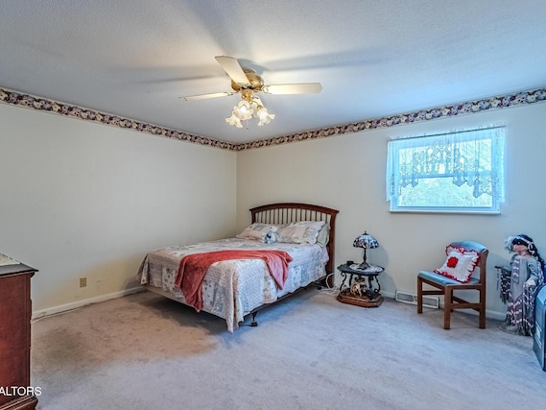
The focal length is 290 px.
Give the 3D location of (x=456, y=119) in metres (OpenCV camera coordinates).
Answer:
(2.18, -1.02, 3.52)

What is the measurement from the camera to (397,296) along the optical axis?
3.88 metres

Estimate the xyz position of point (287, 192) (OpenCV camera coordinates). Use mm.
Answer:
(241, -217, 4970)

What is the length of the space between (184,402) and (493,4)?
307 cm

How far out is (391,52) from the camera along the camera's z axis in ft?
7.45

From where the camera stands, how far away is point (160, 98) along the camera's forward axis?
317 cm

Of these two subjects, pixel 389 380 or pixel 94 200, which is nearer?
pixel 389 380

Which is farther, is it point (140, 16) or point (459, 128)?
point (459, 128)

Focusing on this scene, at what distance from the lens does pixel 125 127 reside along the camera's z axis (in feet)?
12.8

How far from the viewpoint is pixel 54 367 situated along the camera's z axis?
2135 mm

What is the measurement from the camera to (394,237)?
155 inches

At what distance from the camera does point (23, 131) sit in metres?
3.03

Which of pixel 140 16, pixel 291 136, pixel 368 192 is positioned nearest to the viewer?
pixel 140 16

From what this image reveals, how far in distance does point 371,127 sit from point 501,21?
219cm

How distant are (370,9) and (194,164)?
3715 millimetres

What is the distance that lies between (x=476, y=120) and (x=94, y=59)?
13.0 ft

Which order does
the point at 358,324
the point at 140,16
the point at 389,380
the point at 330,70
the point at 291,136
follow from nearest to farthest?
the point at 140,16, the point at 389,380, the point at 330,70, the point at 358,324, the point at 291,136

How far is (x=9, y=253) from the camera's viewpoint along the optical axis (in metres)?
2.93

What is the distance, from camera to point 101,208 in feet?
12.0

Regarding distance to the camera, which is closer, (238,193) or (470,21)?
(470,21)

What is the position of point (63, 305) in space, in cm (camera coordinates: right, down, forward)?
(-247, 119, 331)

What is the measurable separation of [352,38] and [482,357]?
272cm

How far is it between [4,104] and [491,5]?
426 cm
